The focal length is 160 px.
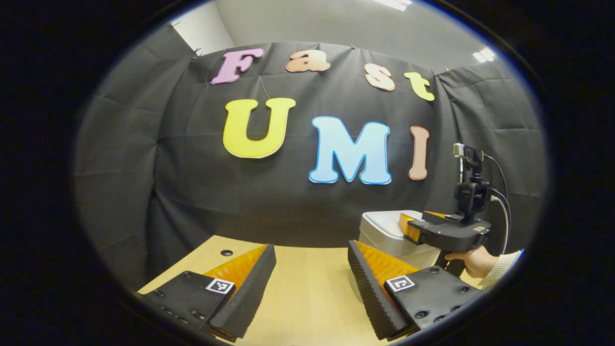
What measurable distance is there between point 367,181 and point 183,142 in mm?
1058

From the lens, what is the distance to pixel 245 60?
2.445 feet

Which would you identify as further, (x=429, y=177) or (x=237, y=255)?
(x=429, y=177)

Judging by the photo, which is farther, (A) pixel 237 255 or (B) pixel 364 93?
(B) pixel 364 93

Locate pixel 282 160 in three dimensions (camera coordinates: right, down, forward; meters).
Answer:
(-0.118, -0.068, 0.737)

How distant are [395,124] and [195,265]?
1281mm

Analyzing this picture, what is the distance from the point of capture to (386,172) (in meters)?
0.761

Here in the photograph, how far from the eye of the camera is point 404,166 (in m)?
0.783

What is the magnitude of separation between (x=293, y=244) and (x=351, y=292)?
434mm

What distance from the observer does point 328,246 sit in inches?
30.18

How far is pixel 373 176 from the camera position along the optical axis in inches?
29.52

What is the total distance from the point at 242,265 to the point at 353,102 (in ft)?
2.918

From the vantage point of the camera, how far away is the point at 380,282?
68 millimetres

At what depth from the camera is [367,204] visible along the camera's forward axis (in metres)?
0.761

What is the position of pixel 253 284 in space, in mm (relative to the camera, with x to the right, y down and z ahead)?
(-36, 84, 77)

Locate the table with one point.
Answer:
(310, 309)

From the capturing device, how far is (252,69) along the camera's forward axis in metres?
0.744
